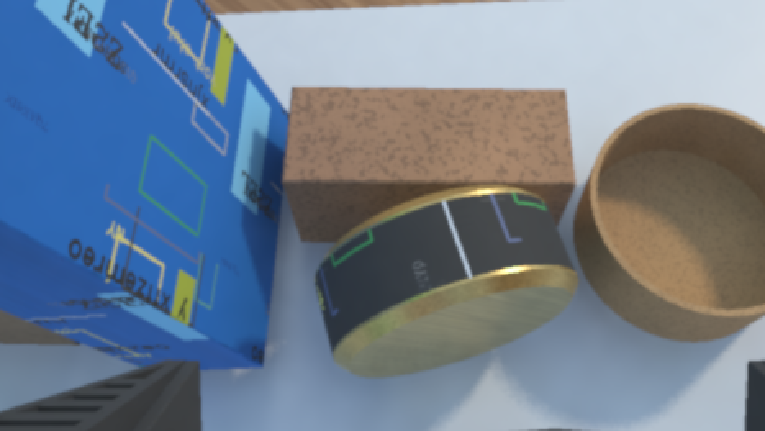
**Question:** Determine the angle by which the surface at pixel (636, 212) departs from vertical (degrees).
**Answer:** 90

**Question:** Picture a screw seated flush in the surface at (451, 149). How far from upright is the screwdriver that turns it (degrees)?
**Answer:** 0

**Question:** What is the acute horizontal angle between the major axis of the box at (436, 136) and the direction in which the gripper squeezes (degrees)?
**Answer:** 1

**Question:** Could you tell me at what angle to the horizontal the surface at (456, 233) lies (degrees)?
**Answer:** 2

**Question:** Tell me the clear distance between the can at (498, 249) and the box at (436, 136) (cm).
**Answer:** 0.4

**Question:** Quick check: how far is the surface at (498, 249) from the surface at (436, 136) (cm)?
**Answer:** 6.2

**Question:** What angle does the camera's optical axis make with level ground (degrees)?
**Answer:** 66

